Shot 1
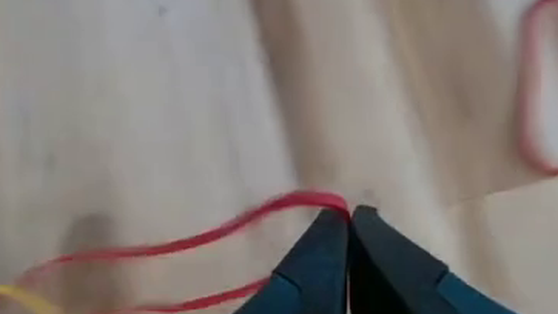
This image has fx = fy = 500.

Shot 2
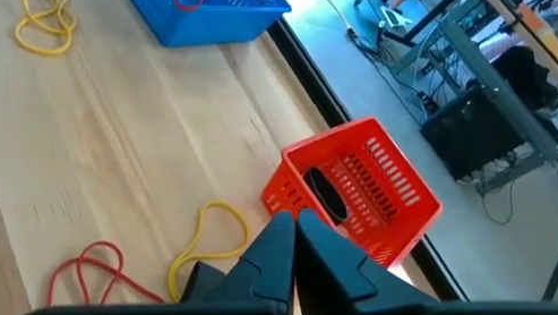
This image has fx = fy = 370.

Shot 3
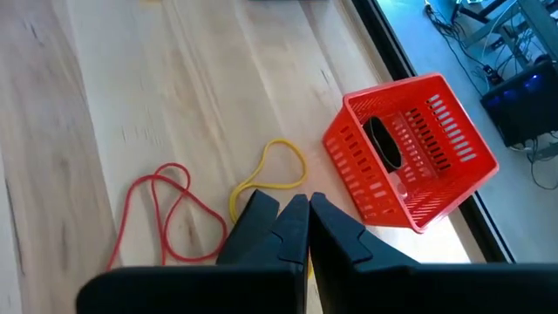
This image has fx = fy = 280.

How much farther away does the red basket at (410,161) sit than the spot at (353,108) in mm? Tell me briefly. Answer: The red basket at (410,161) sits 65 mm further back.
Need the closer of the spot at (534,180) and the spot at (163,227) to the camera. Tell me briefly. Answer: The nearer one is the spot at (163,227).
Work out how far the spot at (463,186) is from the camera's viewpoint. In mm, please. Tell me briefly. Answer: 250 mm.
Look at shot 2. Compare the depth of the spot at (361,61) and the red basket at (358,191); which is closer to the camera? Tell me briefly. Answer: Going with the red basket at (358,191).
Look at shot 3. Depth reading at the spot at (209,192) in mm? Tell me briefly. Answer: Maybe 197 mm.
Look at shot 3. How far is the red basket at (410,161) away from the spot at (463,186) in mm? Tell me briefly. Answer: It's about 61 mm.
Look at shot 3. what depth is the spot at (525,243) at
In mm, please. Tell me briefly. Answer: Approximately 1885 mm.
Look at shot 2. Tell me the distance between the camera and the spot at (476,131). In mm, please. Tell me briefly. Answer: It's roughly 2573 mm from the lens.
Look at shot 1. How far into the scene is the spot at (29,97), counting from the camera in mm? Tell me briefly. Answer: I'd estimate 162 mm.
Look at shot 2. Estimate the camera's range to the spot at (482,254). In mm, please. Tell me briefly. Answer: 2320 mm, roughly.
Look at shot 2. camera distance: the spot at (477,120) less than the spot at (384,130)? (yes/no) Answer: No
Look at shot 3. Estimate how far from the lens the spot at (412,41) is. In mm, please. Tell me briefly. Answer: About 2250 mm from the camera.
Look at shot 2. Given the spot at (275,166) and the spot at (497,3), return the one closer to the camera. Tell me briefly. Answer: I'd say the spot at (275,166).
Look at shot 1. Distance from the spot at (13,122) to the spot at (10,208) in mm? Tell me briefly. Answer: That's roughly 27 mm.
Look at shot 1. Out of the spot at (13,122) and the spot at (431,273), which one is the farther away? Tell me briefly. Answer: The spot at (13,122) is the farther one.
